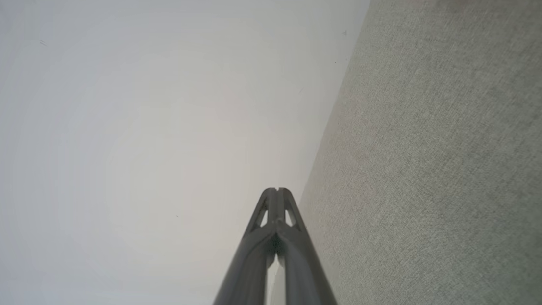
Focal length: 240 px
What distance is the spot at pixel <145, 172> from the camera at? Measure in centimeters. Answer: 64.3 centimeters, roughly.
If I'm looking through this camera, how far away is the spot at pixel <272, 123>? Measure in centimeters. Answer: Maybe 63.6 centimeters.
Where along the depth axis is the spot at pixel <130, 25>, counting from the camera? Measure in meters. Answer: 0.486 meters from the camera.
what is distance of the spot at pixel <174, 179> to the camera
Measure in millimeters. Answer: Depth: 669 millimeters.
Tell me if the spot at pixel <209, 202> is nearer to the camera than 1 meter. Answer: yes
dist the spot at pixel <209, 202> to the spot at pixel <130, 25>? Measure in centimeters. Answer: It comes to 48.5 centimeters.
